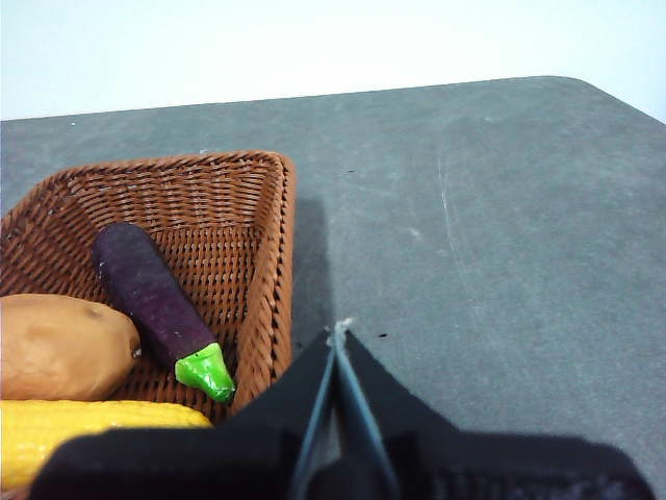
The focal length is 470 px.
Relative to the spot at pixel (277, 217), the spot at pixel (135, 72) is further back by 38 centimeters.
The estimated distance from the spot at pixel (273, 298) to the spot at pixel (472, 170) is 32 centimeters.
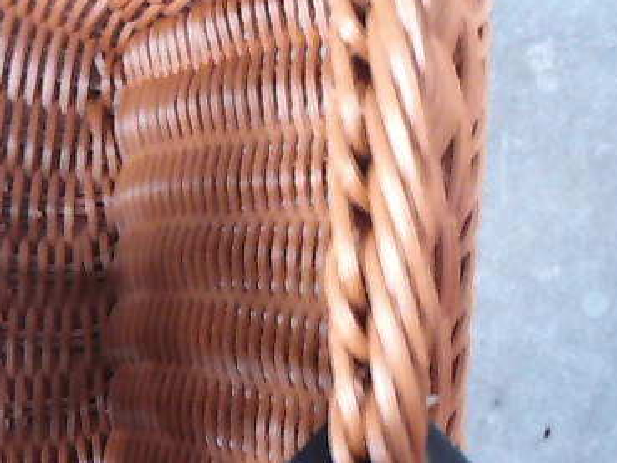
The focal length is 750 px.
Relative to the spot at pixel (303, 435), the spot at pixel (131, 338) is further back by 7 centimeters.
The estimated distance from the spot at pixel (303, 435) to the spot at pixel (131, 338) is 9 centimeters.
